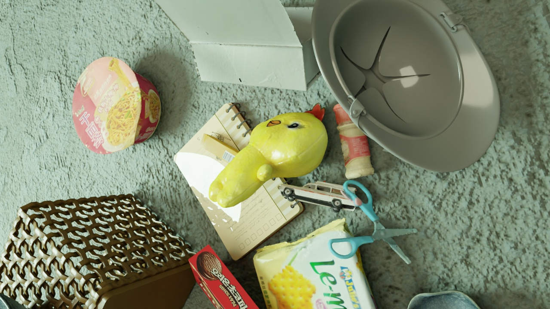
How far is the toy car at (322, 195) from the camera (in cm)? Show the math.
Edge pixels: (280, 192), (351, 200)
Physical size ≈ 10.4 cm
Size in pixels = sqrt((351 - 280)^2 + (200 - 192)^2) = 71 px
Focal length ≈ 390 px
Distance = focal length * physical size / size in pixels = 390 * 10.4 / 71 = 57.1 cm
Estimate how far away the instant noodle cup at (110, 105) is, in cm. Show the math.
Edge pixels: (110, 56), (110, 153)
Physical size ≈ 18.4 cm
Size in pixels = 153 - 56 = 97 px
Distance = focal length * physical size / size in pixels = 390 * 18.4 / 97 = 74.0 cm
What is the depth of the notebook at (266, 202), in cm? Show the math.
Edge pixels: (203, 125), (271, 236)
Physical size ≈ 21.7 cm
Size in pixels = sqrt((271 - 203)^2 + (236 - 125)^2) = 130 px
Distance = focal length * physical size / size in pixels = 390 * 21.7 / 130 = 65.1 cm
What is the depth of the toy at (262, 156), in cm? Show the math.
Edge pixels: (209, 188), (327, 136)
Physical size ≈ 18.4 cm
Size in pixels = sqrt((327 - 209)^2 + (188 - 136)^2) = 129 px
Distance = focal length * physical size / size in pixels = 390 * 18.4 / 129 = 55.6 cm
